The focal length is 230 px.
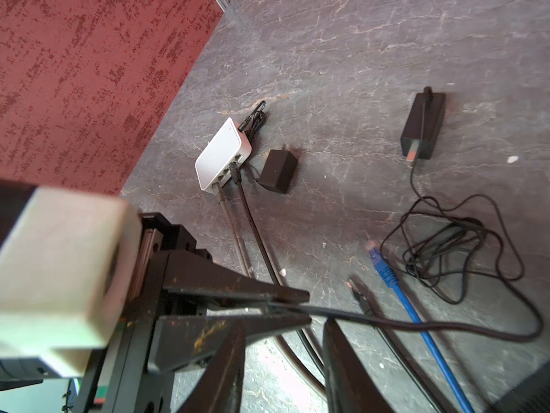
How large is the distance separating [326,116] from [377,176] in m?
0.116

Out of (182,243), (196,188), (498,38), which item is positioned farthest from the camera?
(196,188)

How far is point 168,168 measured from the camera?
503mm

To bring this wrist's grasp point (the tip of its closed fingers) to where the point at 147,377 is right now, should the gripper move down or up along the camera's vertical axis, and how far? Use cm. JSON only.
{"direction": "down", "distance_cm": 2.2}

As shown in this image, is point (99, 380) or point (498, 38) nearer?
point (99, 380)

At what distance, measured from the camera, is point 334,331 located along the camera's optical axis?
8.3cm

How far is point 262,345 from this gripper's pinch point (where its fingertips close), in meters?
0.196

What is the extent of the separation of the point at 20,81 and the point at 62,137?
0.369ft

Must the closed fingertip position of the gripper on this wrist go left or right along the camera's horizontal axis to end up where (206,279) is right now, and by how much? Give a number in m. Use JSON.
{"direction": "left", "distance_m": 0.037}

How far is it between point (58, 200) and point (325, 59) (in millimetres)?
387

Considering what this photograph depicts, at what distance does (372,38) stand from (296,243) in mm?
288

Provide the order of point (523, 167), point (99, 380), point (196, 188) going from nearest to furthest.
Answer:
1. point (99, 380)
2. point (523, 167)
3. point (196, 188)

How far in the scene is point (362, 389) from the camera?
0.061m

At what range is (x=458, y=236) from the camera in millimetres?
199

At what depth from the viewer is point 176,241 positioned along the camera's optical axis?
15.8 cm

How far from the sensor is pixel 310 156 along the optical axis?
1.024 feet

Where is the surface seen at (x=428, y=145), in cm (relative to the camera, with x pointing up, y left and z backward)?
(5.3, -14.2, -21.0)

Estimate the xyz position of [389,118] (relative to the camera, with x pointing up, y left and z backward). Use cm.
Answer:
(9.7, -13.6, -26.7)

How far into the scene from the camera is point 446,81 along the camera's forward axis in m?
0.245

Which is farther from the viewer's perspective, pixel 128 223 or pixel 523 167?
pixel 523 167

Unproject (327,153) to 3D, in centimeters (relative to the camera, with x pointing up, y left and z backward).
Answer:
(6.5, -6.8, -29.9)

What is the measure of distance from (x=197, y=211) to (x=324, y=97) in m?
0.269

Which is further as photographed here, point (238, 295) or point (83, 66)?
point (83, 66)

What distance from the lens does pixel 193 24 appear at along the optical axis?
0.631 m

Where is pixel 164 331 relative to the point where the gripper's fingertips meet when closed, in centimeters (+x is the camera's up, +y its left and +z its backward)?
(-0.6, 5.2, -1.3)

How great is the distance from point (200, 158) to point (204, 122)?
12.1cm

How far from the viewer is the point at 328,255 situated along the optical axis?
257 mm
